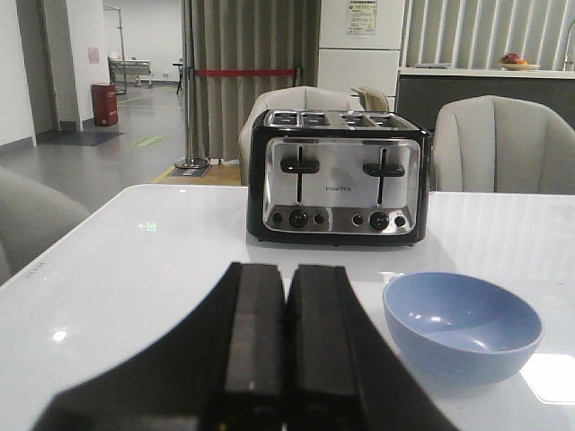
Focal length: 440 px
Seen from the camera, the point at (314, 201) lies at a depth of 24.9 in.
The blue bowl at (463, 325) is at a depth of 17.6 in.
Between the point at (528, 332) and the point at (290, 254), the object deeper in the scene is the point at (290, 254).
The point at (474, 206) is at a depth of 33.7 in.
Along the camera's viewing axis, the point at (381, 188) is 24.5 in out.
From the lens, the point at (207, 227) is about 28.3 in away.
